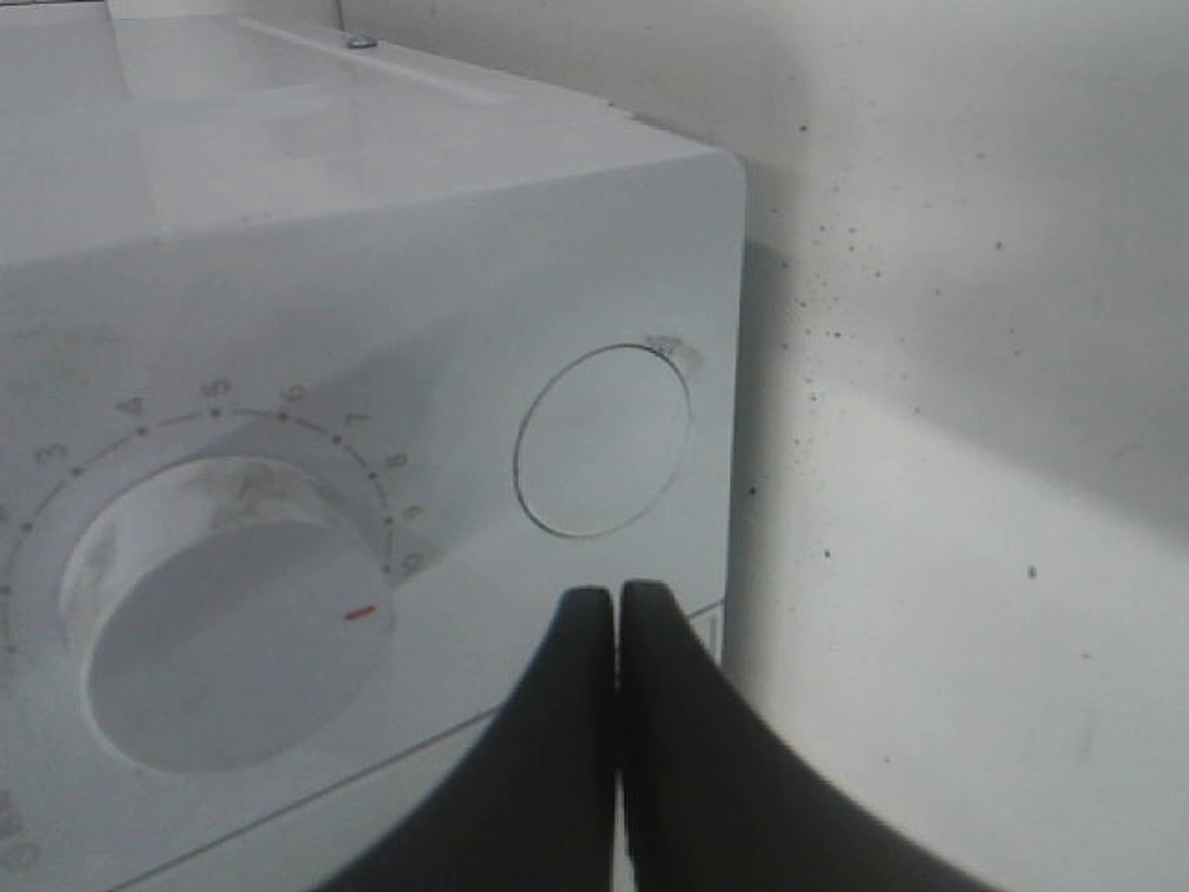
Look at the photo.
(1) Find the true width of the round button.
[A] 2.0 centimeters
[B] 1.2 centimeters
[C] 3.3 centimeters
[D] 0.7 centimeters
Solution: [C] 3.3 centimeters
